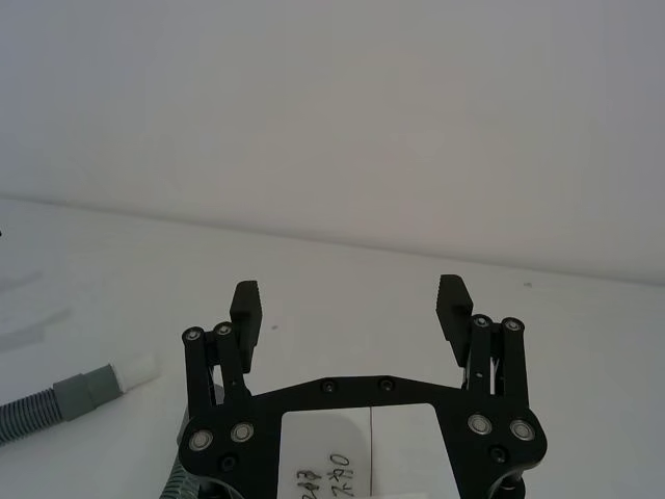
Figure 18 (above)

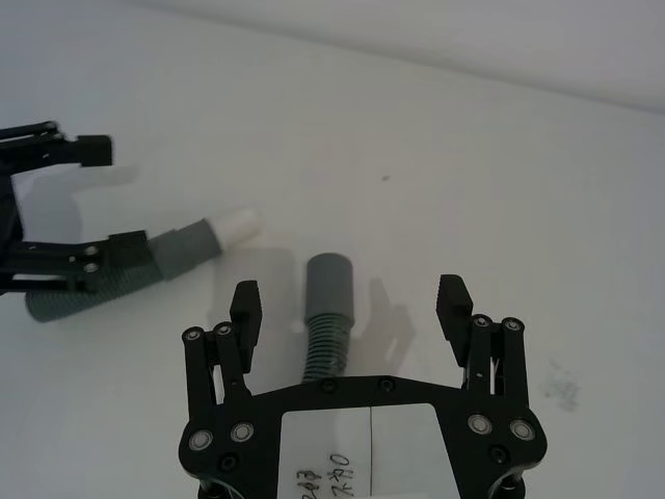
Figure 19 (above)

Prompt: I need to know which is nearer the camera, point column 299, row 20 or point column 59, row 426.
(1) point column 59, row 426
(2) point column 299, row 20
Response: 1

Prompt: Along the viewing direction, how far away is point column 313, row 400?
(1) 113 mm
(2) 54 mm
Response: 1

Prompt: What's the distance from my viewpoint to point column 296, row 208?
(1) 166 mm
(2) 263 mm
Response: 2

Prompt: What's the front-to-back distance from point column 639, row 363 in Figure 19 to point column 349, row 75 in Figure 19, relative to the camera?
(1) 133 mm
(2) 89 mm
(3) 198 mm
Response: 1

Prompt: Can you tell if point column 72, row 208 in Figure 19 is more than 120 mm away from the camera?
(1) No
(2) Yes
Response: 2

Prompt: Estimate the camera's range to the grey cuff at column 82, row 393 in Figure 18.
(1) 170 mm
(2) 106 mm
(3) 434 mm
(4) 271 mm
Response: 4

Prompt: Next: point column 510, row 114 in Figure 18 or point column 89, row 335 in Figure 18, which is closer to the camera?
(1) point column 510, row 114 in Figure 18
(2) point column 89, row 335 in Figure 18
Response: 2

